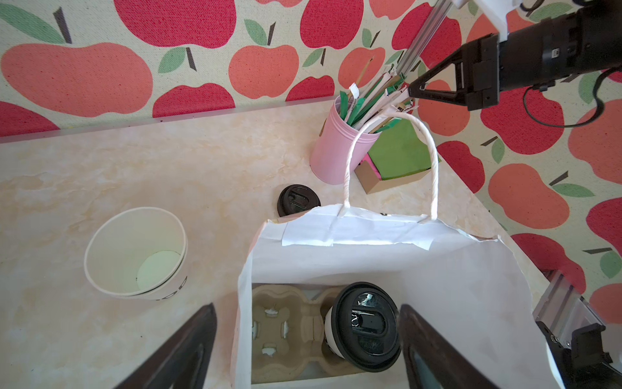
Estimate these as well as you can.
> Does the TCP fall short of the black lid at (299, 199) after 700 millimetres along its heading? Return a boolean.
False
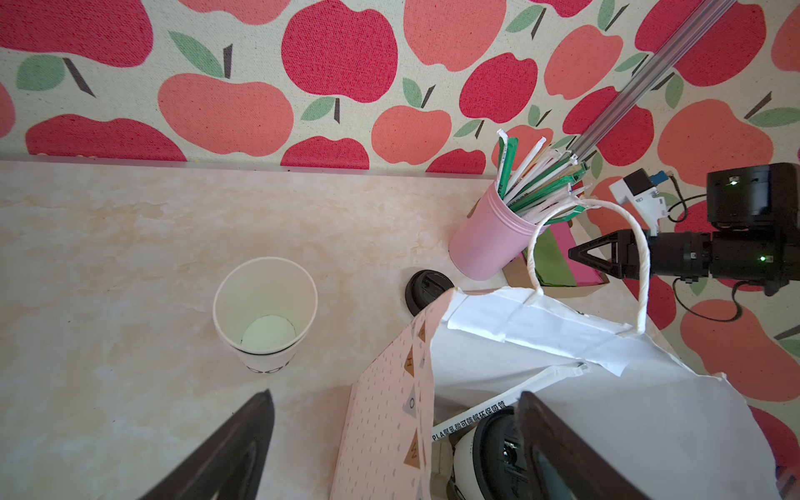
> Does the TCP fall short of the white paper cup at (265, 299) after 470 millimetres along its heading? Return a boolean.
False
